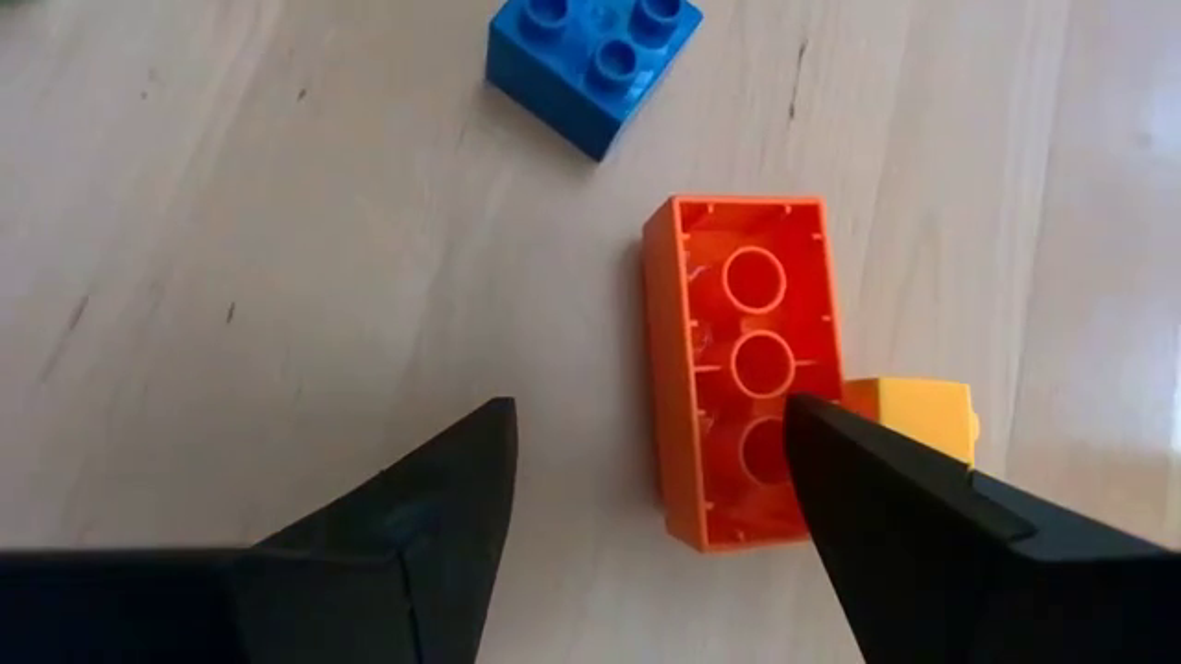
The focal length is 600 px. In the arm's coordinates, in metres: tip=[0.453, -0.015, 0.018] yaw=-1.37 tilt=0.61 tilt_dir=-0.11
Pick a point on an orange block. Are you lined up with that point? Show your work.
Orange block: pixel (748, 369)
Going straight down, the gripper lands at: (624, 437)
Gap right in the image: about 0.019 m
Gap up in the image: about 0.012 m
Image right, in the arm's axes = (cos(yaw), sin(yaw)) = (cos(-1.37), sin(-1.37)) = (0.199, -0.980)
Image up, in the arm's axes = (-sin(yaw), cos(yaw)) = (0.980, 0.199)
Move = gap right * image right + gap up * image up = 0.019 * (0.199, -0.980) + 0.012 * (0.980, 0.199) = (0.016, -0.016) m
New position = tip + move = (0.453, -0.015) + (0.016, -0.016) = (0.469, -0.031) m
Distance to move = sqrt(0.016^2 + (-0.016)^2) = 0.023 m
Lined up (within 0.02 m)? 0.023 >= 0.02, so no
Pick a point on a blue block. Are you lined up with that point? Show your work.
Blue block: pixel (595, 56)
Going straight down, the gripper lands at: (624, 437)
Gap right in the image: about -0.012 m
Gap up in the image: about 0.069 m
Image right, in the arm's axes = (cos(yaw), sin(yaw)) = (cos(-1.37), sin(-1.37)) = (0.199, -0.980)
Image up, in the arm's axes = (-sin(yaw), cos(yaw)) = (0.980, 0.199)
Move = gap right * image right + gap up * image up = -0.012 * (0.199, -0.980) + 0.069 * (0.980, 0.199) = (0.065, 0.025) m
New position = tip + move = (0.453, -0.015) + (0.065, 0.025) = (0.518, 0.010) m
Distance to move = sqrt(0.065^2 + 0.025^2) = 0.070 m
Lined up (within 0.02 m)? 0.070 >= 0.02, so no
